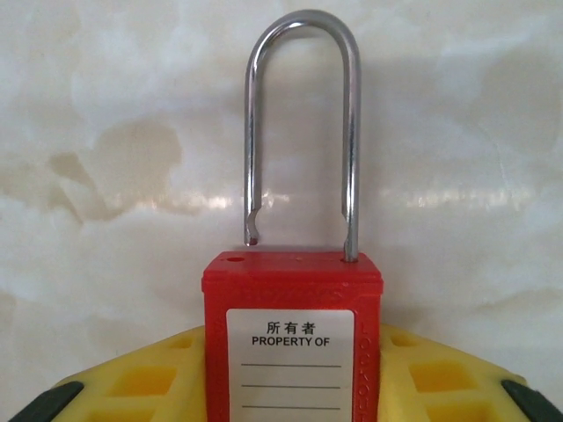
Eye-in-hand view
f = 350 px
Homework: given the wrist camera view, must the robot's hand move up or down to point directly at the keyed padlock?
A. down B. up

B

Compute the depth of the keyed padlock in camera coordinates.
A. 2.3 cm B. 7.4 cm C. 1.3 cm D. 4.2 cm

B

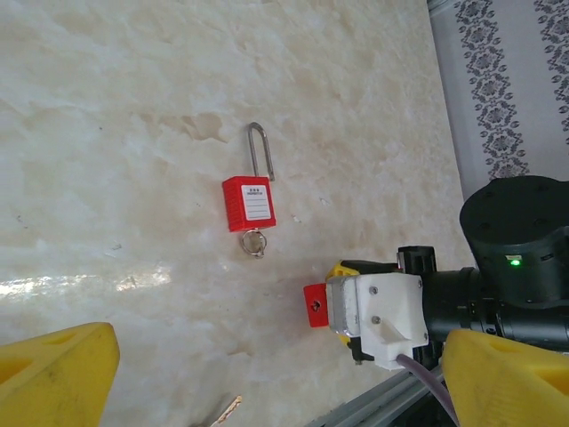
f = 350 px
Compute the depth of the padlock seen at (247,197) in camera coordinates.
A. 6.4 cm B. 2.9 cm C. 29.6 cm D. 13.7 cm

C

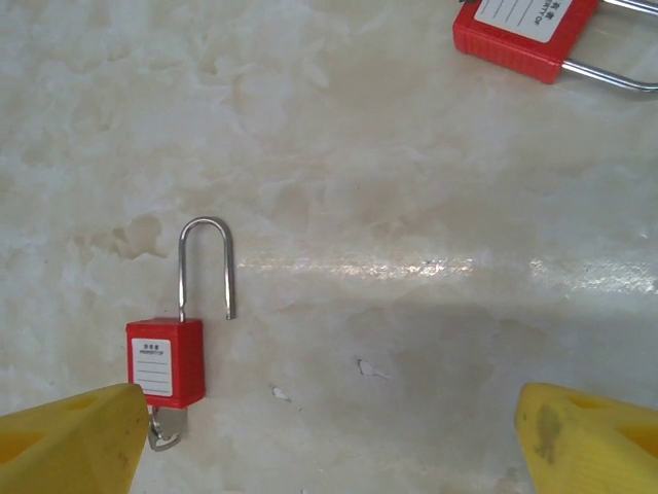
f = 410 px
Compute the depth of the shackle seen at (204,220) in camera coordinates.
A. 52.1 cm B. 15.0 cm C. 22.7 cm D. 34.4 cm

C

